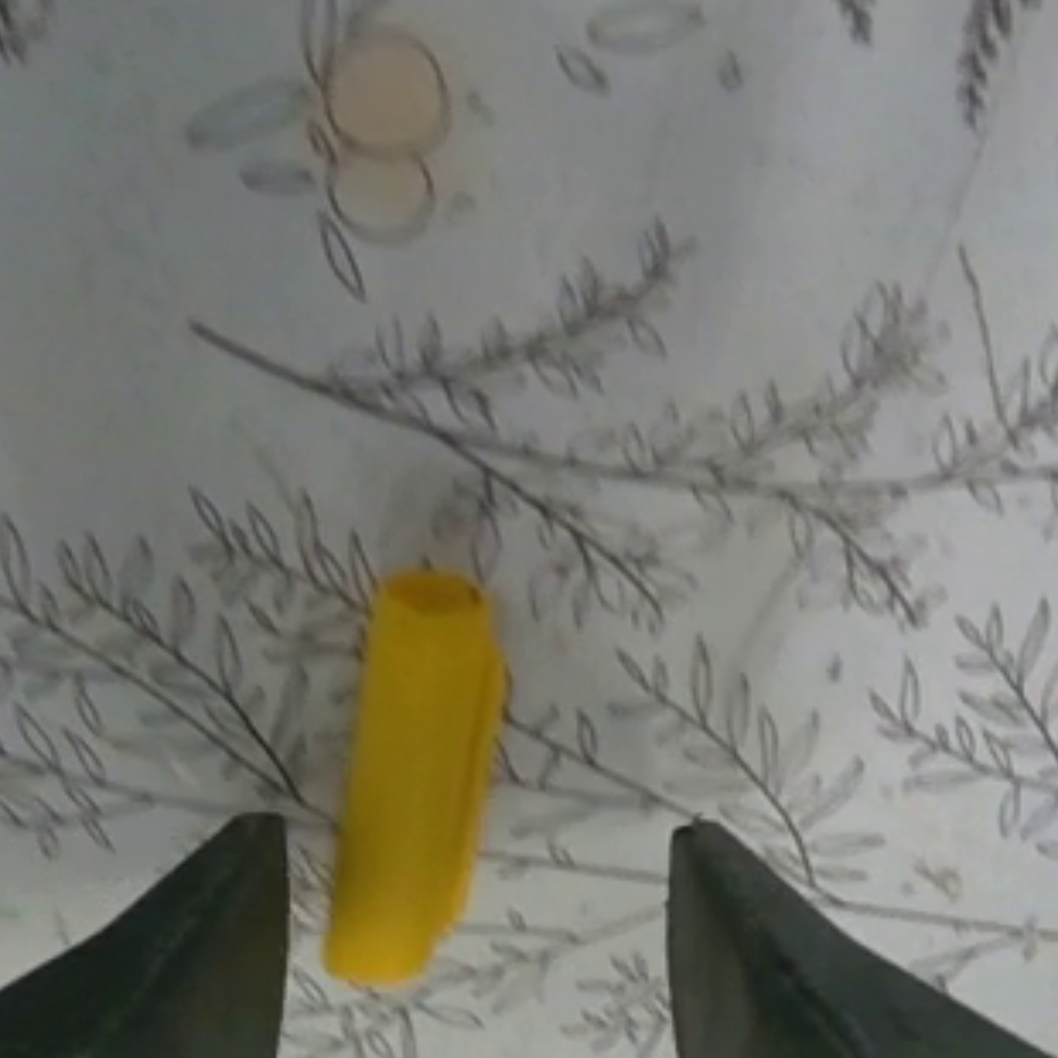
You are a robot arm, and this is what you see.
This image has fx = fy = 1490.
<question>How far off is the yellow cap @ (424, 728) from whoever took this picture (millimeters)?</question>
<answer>~140 mm</answer>
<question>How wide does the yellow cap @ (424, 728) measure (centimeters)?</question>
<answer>~1.4 cm</answer>
